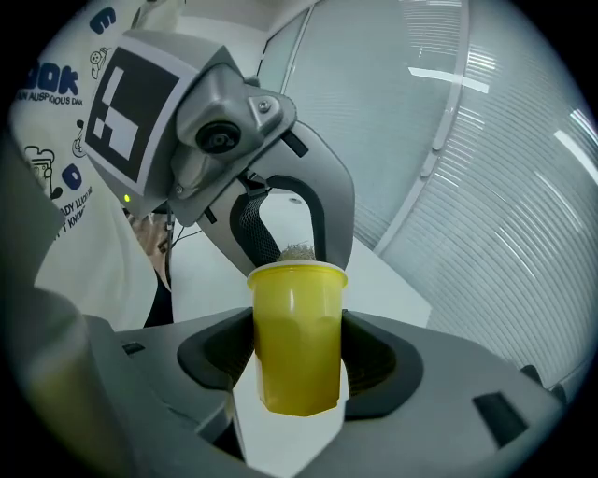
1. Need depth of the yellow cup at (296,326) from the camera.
In camera coordinates, the yellow cup at (296,326) has a depth of 5 cm.
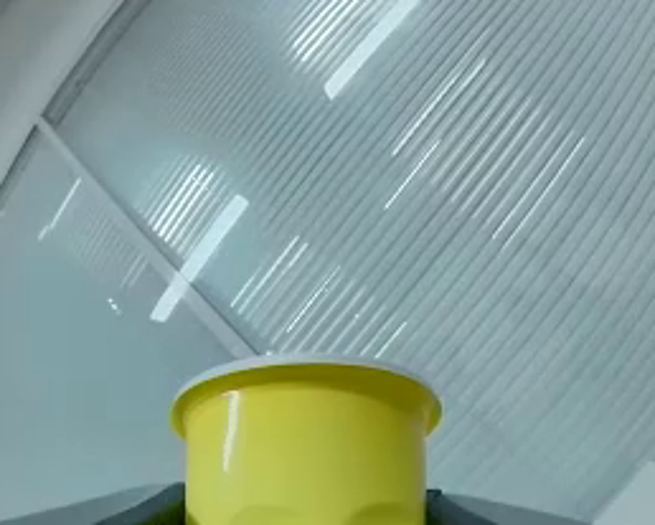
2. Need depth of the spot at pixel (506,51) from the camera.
In camera coordinates, the spot at pixel (506,51) has a depth of 60 cm.
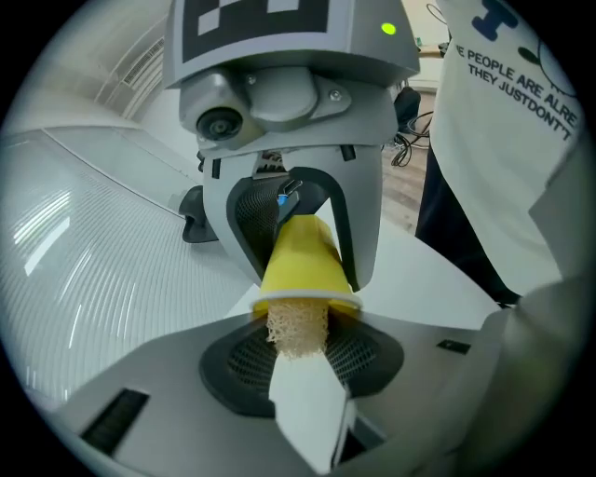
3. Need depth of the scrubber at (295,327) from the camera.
In camera coordinates, the scrubber at (295,327) has a depth of 6 cm.
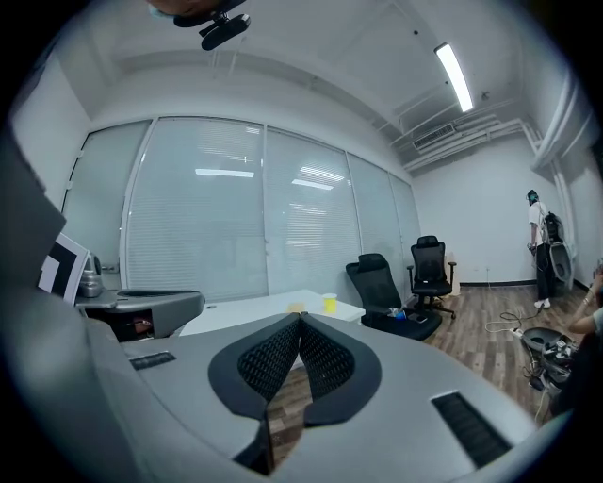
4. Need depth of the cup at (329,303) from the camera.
In camera coordinates, the cup at (329,303) has a depth of 63 cm.
